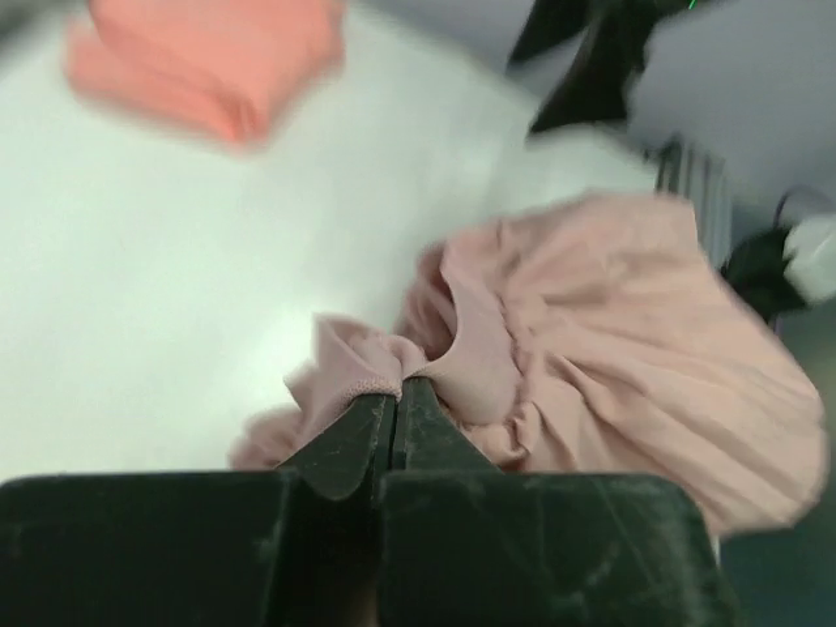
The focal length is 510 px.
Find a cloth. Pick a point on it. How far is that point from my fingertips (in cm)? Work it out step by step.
Where the fingertips would meet: pixel (401, 376), depth ≈ 14.9 cm
Cloth: pixel (218, 65), depth ≈ 50.9 cm
Forward = object depth - fingertip depth = 50.9 - 14.9 = 36.0 cm
Right of the fingertips ≈ -19.8 cm
Down from the fingertips ≈ -27.2 cm
Distance = sqrt(forward^2 + right^2 + down^2) = sqrt(36.0^2 + (-19.8)^2 + (-27.2)^2) = 49.3 cm
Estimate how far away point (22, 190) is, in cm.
44.0
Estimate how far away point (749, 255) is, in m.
0.52
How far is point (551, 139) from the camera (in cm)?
68.1
